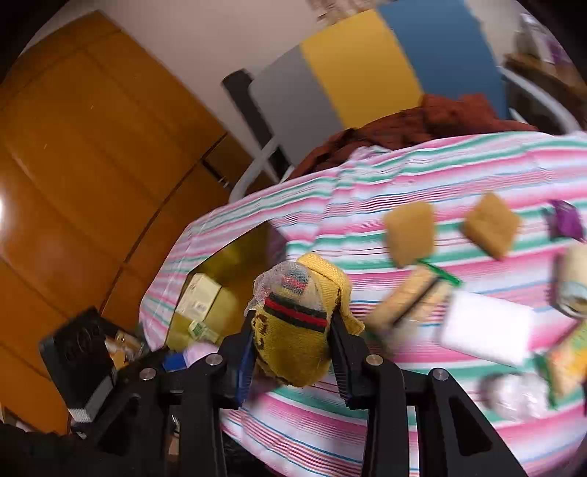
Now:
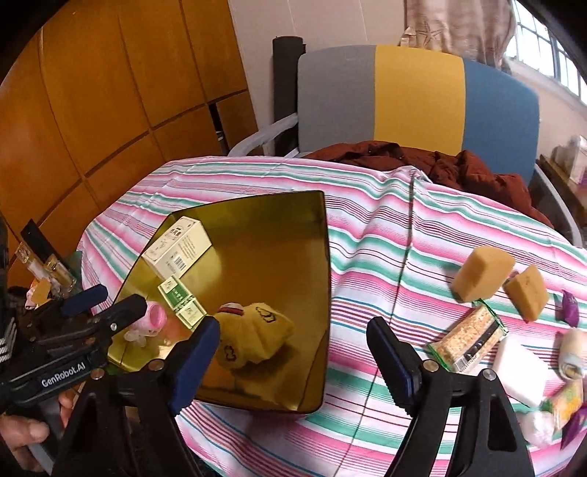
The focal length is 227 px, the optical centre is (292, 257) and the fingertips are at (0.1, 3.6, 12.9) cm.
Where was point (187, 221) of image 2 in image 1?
[197, 276]
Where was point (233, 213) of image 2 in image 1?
[231, 256]
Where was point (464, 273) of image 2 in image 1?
[389, 241]
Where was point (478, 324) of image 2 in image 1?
[413, 287]
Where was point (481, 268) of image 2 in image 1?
[391, 233]
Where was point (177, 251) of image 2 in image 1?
[196, 300]
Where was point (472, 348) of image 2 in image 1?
[404, 315]
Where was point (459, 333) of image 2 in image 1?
[392, 302]
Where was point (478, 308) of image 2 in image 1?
[415, 270]
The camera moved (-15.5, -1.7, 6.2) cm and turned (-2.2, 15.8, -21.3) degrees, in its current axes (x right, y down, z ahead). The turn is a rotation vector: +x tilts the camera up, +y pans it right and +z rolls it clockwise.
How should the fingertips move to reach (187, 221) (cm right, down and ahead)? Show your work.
In image 1: (197, 276)
Lens distortion: small
Without the rotation = (197, 276) rotated by (2.2, -15.8, 21.3) degrees = (114, 215)
Disparity in x = 114 - 187 = -73 px
Pixels from centre = 114 - 292 = -178 px
Depth = (focal length * move right - pixels from centre * move ahead) / disparity = (227 * (-15.5) - (-178) * 6.2) / (-73) = (-3518.5 - (-1103.6)) / (-73) = -2414.9 / (-73) = 33.1 cm
Right of the camera ~ -16.7 cm
Down from the camera ~ -5.7 cm
From the fingertips = (right, down, depth) - fingertips = (-16.7, -5.7, 33.1) - (0.1, 3.6, 12.9) = (-16.8, -9.3, 20.2) cm
Between the fingers? no
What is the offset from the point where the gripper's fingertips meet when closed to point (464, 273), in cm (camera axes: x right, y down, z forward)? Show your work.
In image 1: (389, 241)
Lens distortion: too large to triangulate
Estimated depth ~ 20.2 cm
Right of the camera ~ 19.5 cm
Down from the camera ~ 1.8 cm
From the fingertips = (right, down, depth) - fingertips = (19.5, 1.8, 20.2) - (0.1, 3.6, 12.9) = (19.4, -1.8, 7.3) cm
Between the fingers? no
